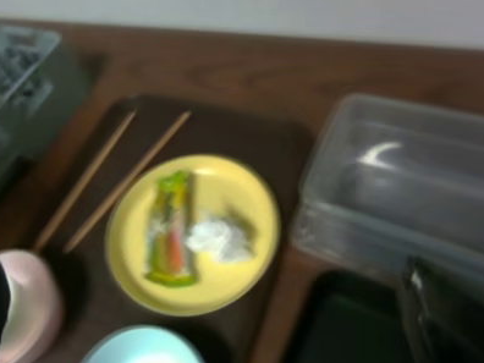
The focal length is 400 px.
Along the direction of approach, how far does the tub at (445, 198) lie ahead of the tips? (Unit: centimetres)

Approximately 27.0 cm.

Relative to the gripper, how far over to the left or right is the tub at (445, 198)? (Unit: centimetres)

Right: 25.0 cm.

What's the along-axis gap between the gripper tips and the plate at (132, 235)? (Unit: centimetres)

Approximately 30.0 cm.

How far should the hand move laterally to line up with the plate at (132, 235)? (Unit: centimetres)

Left: 7.4 cm.

